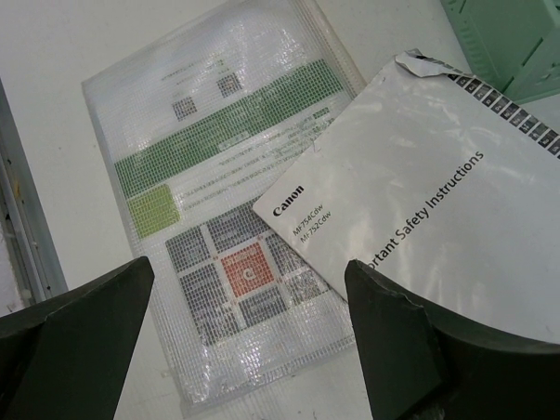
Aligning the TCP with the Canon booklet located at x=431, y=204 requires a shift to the right.
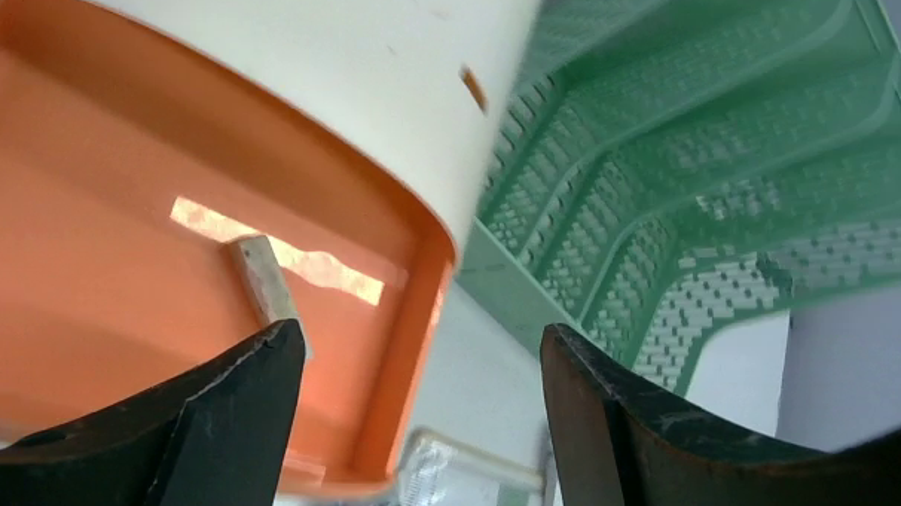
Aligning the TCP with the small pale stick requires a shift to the left.
